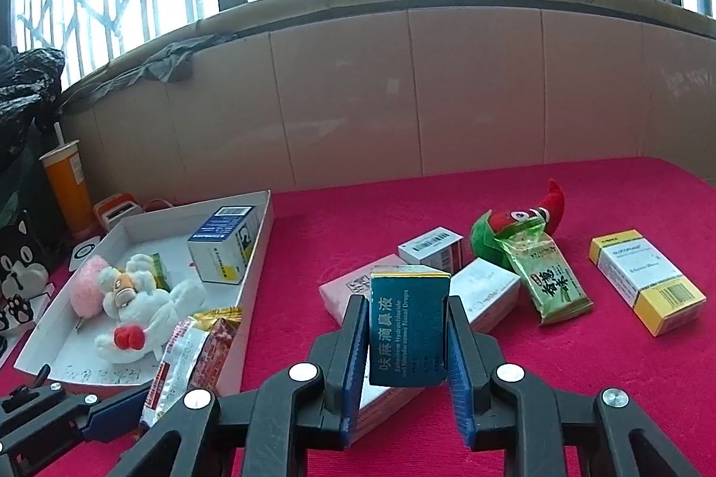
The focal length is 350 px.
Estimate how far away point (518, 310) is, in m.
0.262
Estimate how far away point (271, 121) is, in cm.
49.1
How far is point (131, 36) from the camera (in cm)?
59.2
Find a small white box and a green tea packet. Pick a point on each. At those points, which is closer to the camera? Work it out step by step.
Small white box: pixel (435, 248), depth ≈ 29.5 cm
Green tea packet: pixel (555, 283), depth ≈ 25.3 cm
Compare the depths: 25.3 < 29.5
Closer: green tea packet
